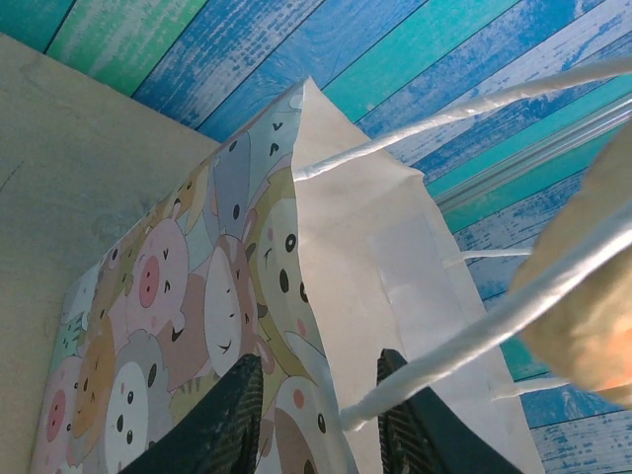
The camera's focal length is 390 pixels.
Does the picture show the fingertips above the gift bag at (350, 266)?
No.
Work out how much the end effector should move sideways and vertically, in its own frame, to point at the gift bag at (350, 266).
Shift 2.1 cm right and 6.6 cm down.
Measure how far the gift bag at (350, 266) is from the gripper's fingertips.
Something like 17.3 cm.
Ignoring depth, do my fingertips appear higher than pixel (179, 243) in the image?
No.
